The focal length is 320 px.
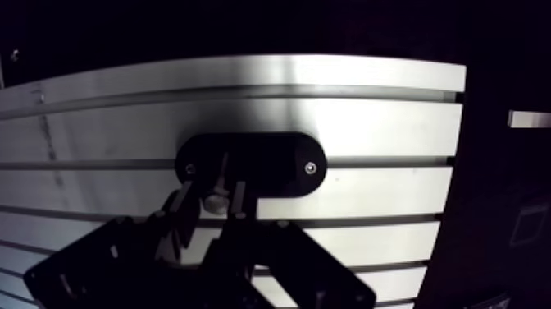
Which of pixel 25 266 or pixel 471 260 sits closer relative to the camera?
pixel 471 260

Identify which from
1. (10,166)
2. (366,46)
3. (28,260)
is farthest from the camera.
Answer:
(28,260)

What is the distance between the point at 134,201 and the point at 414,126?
8.74 inches

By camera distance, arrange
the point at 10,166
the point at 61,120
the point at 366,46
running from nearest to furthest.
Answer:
1. the point at 366,46
2. the point at 61,120
3. the point at 10,166

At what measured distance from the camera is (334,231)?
240 mm

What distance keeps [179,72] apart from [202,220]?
116 mm

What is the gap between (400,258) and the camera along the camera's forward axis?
24.9cm

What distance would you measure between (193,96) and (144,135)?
46 millimetres

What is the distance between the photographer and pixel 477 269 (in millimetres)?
258

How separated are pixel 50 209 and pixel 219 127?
192mm

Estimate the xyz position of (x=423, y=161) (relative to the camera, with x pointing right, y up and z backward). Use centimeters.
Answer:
(11.6, 0.1, -22.2)

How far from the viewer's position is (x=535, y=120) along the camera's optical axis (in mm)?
200

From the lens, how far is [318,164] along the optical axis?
208 mm

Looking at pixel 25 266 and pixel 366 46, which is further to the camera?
pixel 25 266

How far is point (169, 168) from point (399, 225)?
0.19 metres

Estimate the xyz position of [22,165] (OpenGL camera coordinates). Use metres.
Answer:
(-0.240, -0.002, -0.232)

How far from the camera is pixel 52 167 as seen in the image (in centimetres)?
23.0

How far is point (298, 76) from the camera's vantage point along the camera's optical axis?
0.20 m

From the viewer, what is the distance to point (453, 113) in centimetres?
20.2

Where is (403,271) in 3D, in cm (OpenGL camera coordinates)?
(11.9, -9.8, -25.6)

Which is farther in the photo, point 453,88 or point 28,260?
point 28,260

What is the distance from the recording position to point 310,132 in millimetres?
211

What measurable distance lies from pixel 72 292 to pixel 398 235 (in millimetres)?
232
